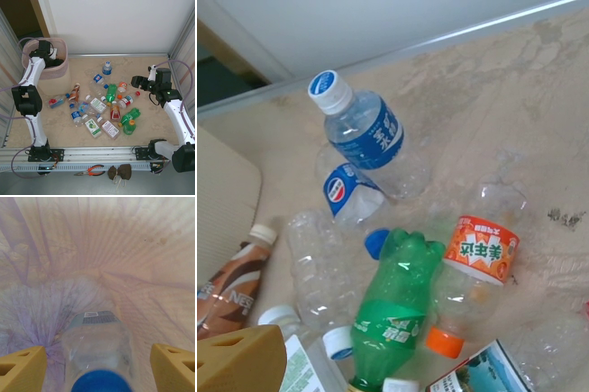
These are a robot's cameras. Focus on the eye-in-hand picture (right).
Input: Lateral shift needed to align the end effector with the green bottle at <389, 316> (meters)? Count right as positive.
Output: -0.043
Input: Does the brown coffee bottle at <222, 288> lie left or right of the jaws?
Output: left
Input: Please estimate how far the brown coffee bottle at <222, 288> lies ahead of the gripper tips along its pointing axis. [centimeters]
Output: 25.9
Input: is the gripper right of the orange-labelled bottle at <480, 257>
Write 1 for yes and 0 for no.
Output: 0
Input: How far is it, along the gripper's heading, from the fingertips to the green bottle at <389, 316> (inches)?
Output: 6.3
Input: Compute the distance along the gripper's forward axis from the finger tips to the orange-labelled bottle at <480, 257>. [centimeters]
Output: 17.1
